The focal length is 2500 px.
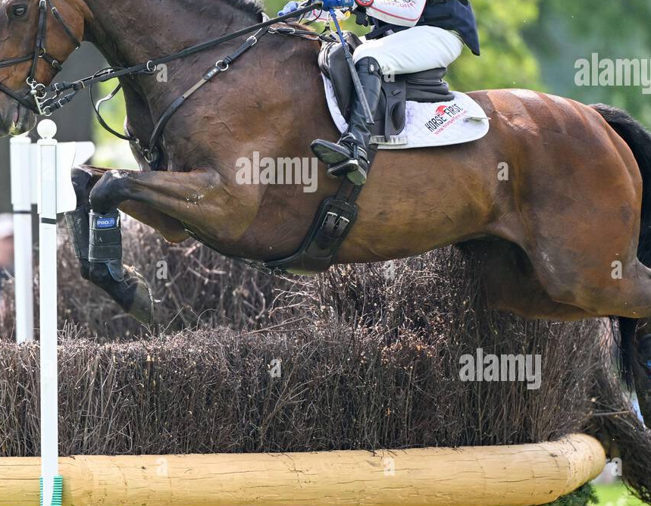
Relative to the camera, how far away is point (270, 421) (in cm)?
1206

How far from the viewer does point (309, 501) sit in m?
11.7

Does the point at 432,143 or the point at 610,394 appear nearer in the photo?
the point at 432,143

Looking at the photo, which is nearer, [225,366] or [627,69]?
[225,366]

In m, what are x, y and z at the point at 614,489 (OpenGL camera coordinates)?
(2.43, -2.00, -21.20)

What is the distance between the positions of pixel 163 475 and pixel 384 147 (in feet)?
6.14

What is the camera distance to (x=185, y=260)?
50.2 feet

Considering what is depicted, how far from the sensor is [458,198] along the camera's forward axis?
1204cm

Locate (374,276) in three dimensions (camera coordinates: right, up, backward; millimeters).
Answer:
(263, -125, -13590)

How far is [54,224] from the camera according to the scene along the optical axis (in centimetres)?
1057

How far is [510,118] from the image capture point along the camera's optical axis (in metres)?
12.5

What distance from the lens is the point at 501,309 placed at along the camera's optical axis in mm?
13396

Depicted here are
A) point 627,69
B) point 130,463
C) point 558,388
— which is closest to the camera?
point 130,463

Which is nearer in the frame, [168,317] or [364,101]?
[364,101]

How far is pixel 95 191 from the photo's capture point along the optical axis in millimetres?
10894

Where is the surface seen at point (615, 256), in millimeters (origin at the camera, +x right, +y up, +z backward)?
(1465, -17, -12705)

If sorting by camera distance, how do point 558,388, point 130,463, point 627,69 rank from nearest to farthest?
point 130,463
point 558,388
point 627,69

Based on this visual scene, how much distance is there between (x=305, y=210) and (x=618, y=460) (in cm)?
404

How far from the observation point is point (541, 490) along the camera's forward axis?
1267cm

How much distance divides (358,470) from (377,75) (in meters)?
1.89

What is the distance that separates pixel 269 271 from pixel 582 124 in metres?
1.94

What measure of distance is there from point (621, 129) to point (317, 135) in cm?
265

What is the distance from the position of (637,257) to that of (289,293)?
6.29 feet
